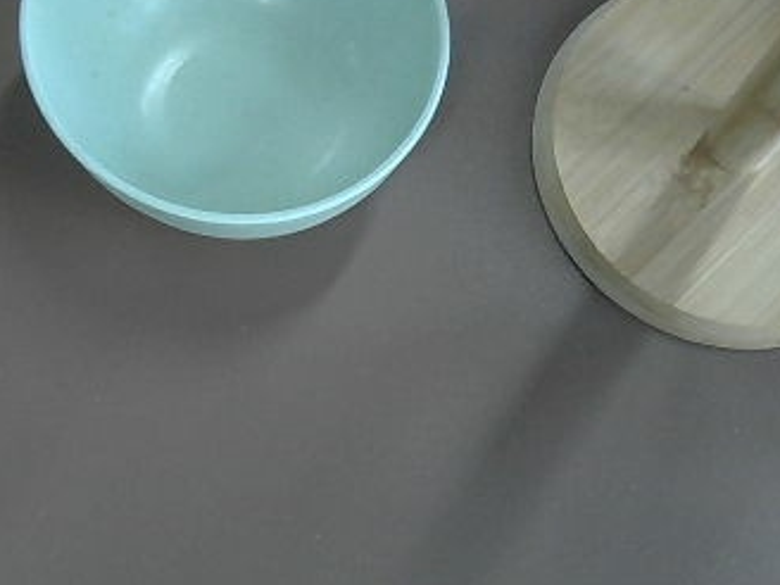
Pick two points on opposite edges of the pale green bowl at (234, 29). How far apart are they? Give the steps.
Real size ≈ 13.2 cm
Opposite edges: (22, 53), (448, 53)
Size in the image = 448 − 22 = 426 px
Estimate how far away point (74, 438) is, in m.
0.367
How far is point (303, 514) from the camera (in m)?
0.369
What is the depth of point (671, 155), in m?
0.401
